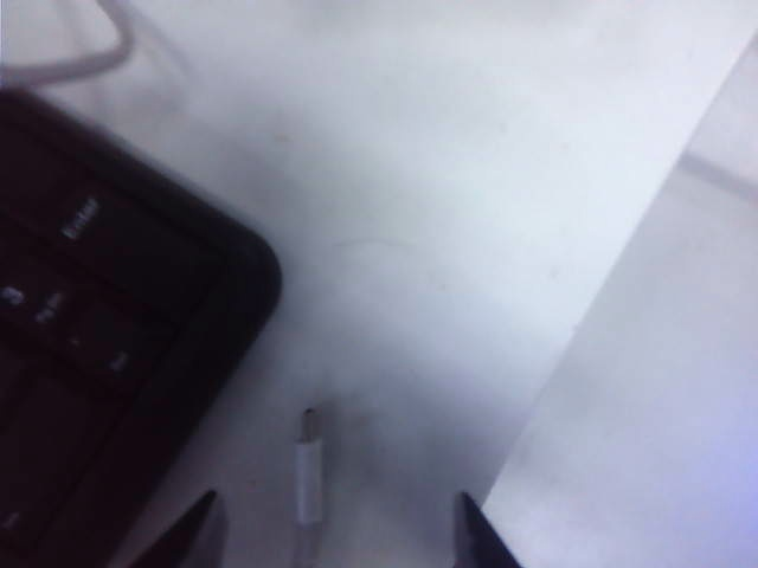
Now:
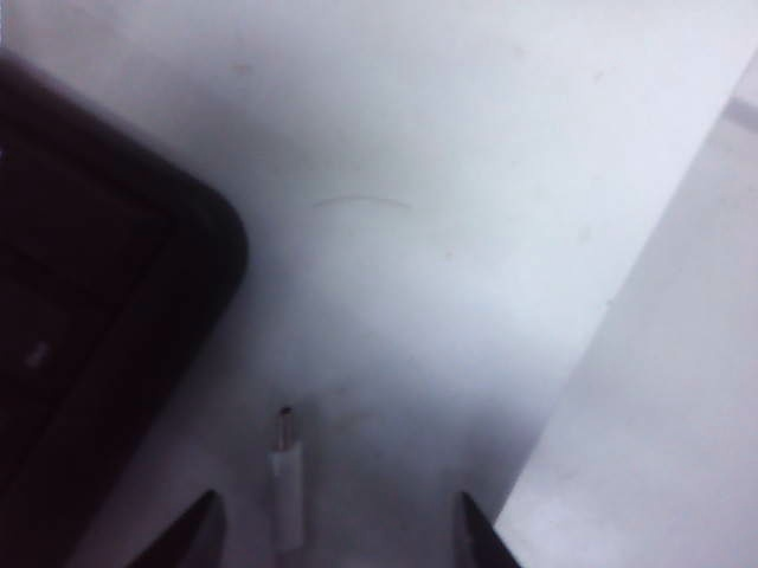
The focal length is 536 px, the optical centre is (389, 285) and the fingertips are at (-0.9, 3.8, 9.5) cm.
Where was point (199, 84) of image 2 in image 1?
[247, 150]
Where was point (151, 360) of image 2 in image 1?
[204, 367]
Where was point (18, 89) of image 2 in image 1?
[106, 156]
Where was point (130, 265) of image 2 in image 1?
[192, 293]
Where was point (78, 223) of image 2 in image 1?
[152, 259]
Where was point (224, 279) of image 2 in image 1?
[263, 304]
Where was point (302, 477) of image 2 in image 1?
[322, 468]
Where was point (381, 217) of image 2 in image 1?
[391, 255]
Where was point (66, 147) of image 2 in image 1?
[143, 200]
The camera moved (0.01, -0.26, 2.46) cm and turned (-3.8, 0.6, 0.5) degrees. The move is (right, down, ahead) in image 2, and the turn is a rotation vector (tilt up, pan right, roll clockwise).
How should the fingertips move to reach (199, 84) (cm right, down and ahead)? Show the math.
Same point in image 1: (247, 150)
Lens distortion: small
Corrected for the turn = (247, 150) rotated by (3.8, -0.6, -0.5) degrees = (237, 112)
Disparity in x = 237 - 199 = 38 px
Pixels from centre = 237 - 389 = -152 px
Depth = (focal length * move right - pixels from centre * move ahead) / disparity = (536 * 0.01 - (-152) * 2.46) / 38 = (5.36 - (-373.92)) / 38 = 379.28 / 38 = 10.0 cm
Right of the camera = (x - centre x) * depth / focal length = (199 - 389) * 10.0 / 536 = -3.5 cm
Down from the camera = (y - centre y) * depth / focal length = (84 - 285) * 10.0 / 536 = -3.8 cm
Offset = (right, down, depth) - fingertips = (-3.5, -3.8, 10.0) - (-0.9, 3.8, 9.5) = (-2.6, -7.6, 0.5) cm
Between the fingers? no
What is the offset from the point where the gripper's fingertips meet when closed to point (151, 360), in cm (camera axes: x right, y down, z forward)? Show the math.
Same point in image 1: (204, 367)
Lens distortion: small
Corrected for the turn = (204, 367) rotated by (3.8, -0.6, -0.5) degrees = (200, 333)
Disparity in x = 200 - 151 = 49 px
Pixels from centre = 200 - 389 = -189 px
Depth = (focal length * move right - pixels from centre * move ahead) / disparity = (536 * 0.01 - (-189) * 2.46) / 49 = (5.36 - (-464.94)) / 49 = 470.3 / 49 = 9.6 cm
Right of the camera = (x - centre x) * depth / focal length = (151 - 389) * 9.6 / 536 = -4.3 cm
Down from the camera = (y - centre y) * depth / focal length = (360 - 285) * 9.6 / 536 = 1.3 cm
Offset = (right, down, depth) - fingertips = (-4.3, 1.3, 9.6) - (-0.9, 3.8, 9.5) = (-3.4, -2.5, 0.1) cm
Between the fingers? no
